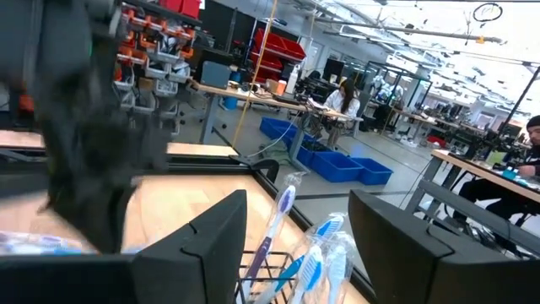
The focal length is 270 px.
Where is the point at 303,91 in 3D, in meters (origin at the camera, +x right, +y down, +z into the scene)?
(0.395, -0.754, 3.334)

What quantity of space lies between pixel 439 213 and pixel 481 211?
1.528 ft

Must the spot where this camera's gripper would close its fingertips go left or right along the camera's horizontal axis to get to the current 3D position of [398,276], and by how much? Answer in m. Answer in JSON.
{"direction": "right", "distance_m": 0.023}

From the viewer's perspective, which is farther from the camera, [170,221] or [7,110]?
[7,110]

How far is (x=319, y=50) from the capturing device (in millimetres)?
5183

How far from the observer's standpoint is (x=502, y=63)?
4.254m

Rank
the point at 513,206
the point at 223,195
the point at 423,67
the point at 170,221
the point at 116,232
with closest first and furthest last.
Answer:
1. the point at 116,232
2. the point at 170,221
3. the point at 223,195
4. the point at 513,206
5. the point at 423,67

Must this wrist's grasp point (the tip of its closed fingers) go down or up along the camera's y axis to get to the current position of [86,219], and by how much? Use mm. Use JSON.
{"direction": "down", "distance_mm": 38}

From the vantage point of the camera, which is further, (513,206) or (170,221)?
(513,206)

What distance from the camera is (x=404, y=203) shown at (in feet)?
10.312

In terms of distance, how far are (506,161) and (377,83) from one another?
3201 mm

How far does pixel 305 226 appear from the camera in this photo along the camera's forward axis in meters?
0.567

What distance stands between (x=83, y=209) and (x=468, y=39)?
567.0 centimetres

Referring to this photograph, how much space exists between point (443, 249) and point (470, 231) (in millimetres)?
3045

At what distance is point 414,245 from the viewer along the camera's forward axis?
2.54 inches

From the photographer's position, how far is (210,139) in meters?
3.077

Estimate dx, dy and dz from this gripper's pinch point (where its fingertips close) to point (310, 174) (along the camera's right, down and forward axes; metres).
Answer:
(0.459, 0.230, 3.097)

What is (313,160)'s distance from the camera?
329.5 centimetres

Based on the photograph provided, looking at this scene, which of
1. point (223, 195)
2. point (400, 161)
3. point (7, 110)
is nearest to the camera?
point (223, 195)

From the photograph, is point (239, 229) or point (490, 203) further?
point (490, 203)

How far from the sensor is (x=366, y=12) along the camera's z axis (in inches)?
195.55

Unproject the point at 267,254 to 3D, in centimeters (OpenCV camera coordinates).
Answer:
(-0.5, 11.4, 30.6)

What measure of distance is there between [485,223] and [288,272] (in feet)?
8.409

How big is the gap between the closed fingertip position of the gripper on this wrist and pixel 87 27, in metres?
0.193

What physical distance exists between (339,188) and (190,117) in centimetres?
212.9

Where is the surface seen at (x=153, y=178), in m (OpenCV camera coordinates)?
(-0.252, 0.054, 0.579)

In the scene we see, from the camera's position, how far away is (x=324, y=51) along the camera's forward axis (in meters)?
5.218
